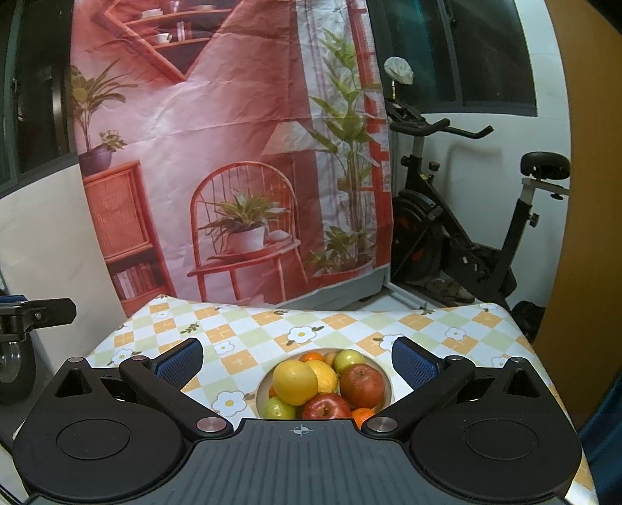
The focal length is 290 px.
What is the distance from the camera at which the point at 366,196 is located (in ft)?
4.093

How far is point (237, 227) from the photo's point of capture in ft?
3.380

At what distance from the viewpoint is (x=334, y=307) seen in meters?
1.394

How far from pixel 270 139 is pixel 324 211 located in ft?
1.220

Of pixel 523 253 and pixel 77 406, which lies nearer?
pixel 77 406

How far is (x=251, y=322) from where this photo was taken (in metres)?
0.621

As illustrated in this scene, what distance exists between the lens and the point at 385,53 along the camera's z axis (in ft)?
4.819

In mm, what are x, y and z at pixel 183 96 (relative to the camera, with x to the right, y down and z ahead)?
(-376, -578, 781)

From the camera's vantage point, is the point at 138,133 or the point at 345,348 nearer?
the point at 345,348

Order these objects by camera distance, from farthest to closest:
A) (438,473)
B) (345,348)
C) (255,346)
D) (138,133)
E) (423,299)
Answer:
(423,299) → (138,133) → (255,346) → (345,348) → (438,473)

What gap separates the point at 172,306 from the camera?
719 millimetres

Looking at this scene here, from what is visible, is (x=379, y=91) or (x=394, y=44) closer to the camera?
(x=379, y=91)

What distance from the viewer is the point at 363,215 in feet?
4.183

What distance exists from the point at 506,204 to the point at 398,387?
1.187 metres

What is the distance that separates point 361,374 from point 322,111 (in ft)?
3.321

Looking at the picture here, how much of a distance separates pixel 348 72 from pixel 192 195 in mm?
822

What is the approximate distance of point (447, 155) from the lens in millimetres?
1319

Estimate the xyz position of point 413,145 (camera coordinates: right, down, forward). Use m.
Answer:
(0.544, -0.589, 1.191)

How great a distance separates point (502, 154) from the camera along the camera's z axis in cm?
102.2

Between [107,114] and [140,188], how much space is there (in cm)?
28.9

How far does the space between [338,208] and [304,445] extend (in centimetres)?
120.8

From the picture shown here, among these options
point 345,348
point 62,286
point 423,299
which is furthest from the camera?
point 423,299

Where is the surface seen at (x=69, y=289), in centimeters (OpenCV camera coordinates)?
(-104.6, 8.4, 103.0)
